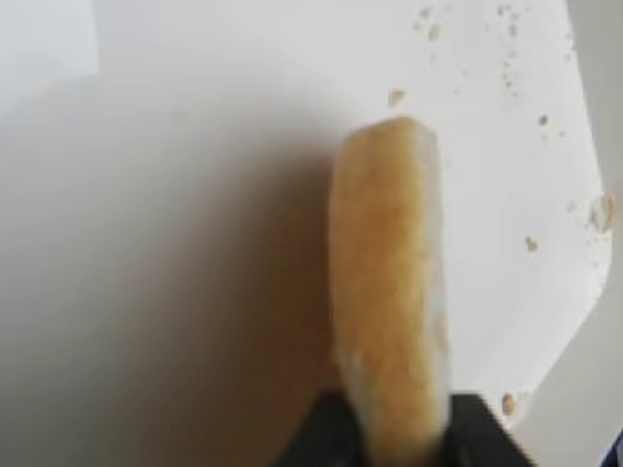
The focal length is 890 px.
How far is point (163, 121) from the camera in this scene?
140mm

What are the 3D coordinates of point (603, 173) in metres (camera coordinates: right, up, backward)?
(0.081, 0.017, -0.243)

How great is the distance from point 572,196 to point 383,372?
15.1 centimetres

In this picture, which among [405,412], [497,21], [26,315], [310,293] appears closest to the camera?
[405,412]

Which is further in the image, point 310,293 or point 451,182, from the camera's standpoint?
point 451,182

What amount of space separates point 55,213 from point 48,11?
0.03 m

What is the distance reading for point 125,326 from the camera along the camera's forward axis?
144mm

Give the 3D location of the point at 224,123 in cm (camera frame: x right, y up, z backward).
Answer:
(-1.4, 1.8, -14.8)

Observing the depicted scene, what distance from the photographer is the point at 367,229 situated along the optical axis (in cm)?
10.5

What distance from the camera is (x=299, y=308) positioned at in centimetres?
17.0

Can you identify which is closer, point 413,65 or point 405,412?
point 405,412

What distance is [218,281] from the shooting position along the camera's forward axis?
0.15 meters

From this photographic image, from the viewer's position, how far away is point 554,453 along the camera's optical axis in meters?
0.23

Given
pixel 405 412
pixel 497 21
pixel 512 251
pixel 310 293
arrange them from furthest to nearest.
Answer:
pixel 512 251
pixel 497 21
pixel 310 293
pixel 405 412

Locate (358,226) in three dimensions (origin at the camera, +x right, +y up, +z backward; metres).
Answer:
(0.006, 0.001, -0.106)

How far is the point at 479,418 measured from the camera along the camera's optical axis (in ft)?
0.35

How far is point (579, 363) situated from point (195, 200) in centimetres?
14.6

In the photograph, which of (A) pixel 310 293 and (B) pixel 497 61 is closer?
(A) pixel 310 293

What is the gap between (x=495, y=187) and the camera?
0.21 meters

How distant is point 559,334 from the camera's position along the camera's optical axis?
248 mm

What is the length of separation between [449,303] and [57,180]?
0.10m

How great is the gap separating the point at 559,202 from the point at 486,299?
0.04 metres

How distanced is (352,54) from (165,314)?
0.190 feet
